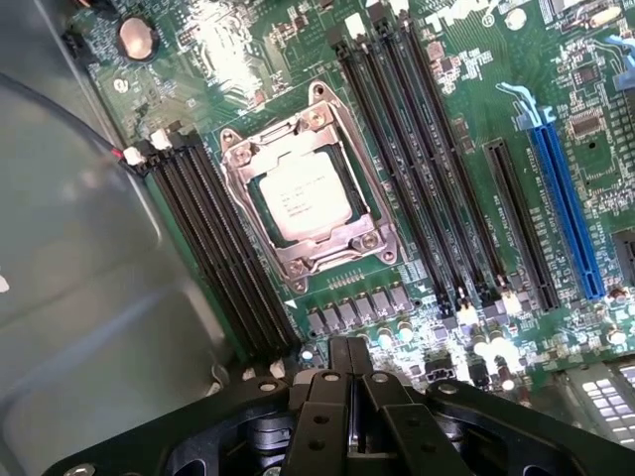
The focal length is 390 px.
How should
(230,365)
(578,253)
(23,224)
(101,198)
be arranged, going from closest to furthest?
(23,224) → (578,253) → (101,198) → (230,365)

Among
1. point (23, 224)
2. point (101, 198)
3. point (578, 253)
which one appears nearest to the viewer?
point (23, 224)

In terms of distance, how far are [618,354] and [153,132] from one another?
28.6 cm

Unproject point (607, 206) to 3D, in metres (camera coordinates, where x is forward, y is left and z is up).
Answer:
(0.186, -0.140, 0.017)

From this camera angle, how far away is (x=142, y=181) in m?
0.235

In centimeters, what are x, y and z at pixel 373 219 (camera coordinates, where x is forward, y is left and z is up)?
(21.0, -3.0, 1.2)

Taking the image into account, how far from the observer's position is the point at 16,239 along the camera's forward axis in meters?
0.159

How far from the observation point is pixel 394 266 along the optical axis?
0.717 feet

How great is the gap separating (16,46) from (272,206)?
148 millimetres

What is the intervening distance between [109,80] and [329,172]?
0.463 feet

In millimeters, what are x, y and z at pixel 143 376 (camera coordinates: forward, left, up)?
(197, 88, -68)

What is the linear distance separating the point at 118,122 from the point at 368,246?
0.542 ft

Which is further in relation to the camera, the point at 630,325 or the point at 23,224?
the point at 630,325

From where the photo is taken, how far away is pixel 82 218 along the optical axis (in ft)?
0.631

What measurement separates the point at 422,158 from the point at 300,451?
0.157 meters

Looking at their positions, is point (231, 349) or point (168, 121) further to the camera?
point (231, 349)

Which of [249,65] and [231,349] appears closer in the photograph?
[249,65]

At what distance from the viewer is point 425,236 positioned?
0.207 metres

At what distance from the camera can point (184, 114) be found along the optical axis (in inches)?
8.67

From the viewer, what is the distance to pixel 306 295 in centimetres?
23.6

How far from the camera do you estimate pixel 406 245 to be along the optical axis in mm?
214

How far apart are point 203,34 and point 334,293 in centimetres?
15.9

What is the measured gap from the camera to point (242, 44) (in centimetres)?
20.2
